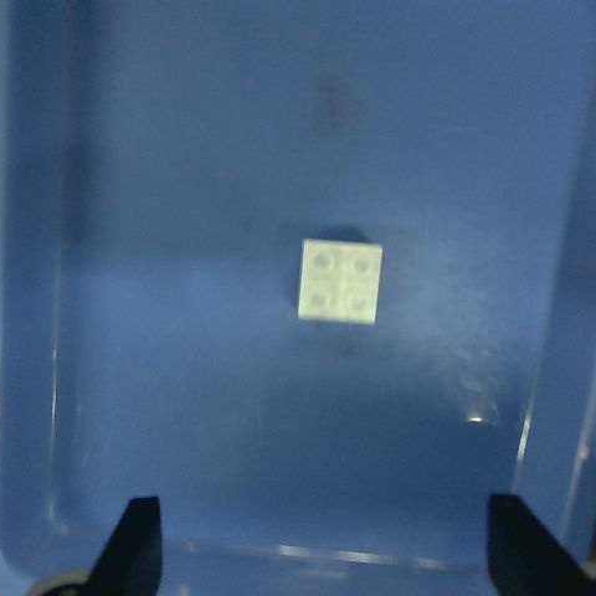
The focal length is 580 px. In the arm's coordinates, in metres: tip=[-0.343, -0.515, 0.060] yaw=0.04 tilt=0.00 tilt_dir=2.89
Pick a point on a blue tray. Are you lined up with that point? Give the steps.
Blue tray: at (164, 145)
Going straight down, the gripper lands at: (313, 409)
Gap right in the image ≈ -0.058 m
Gap up in the image ≈ 0.111 m
Image right, in the arm's axes = (cos(yaw), sin(yaw)) = (cos(0.04), sin(0.04)) = (0.999, 0.040)
Image up, in the arm's axes = (-sin(yaw), cos(yaw)) = (-0.040, 0.999)
Move = gap right × image right + gap up × image up = -0.058 × (0.999, 0.040) + 0.111 × (-0.040, 0.999) = (-0.062, 0.109) m
Goal = tip + move = (-0.343, -0.515) + (-0.062, 0.109) = (-0.405, -0.406) m
Length of the move = √((-0.062)² + 0.109²) = 0.125 m
Lined up (within 0.02 m)? 0.125 ≥ 0.02, so no
